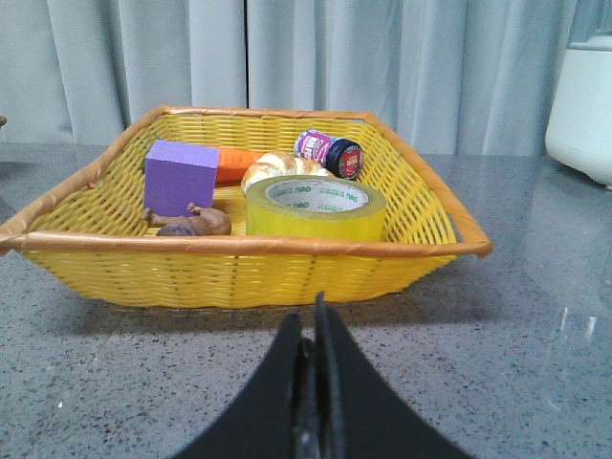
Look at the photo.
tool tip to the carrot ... 42.7cm
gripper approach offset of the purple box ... 30.3cm
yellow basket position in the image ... (x=250, y=245)
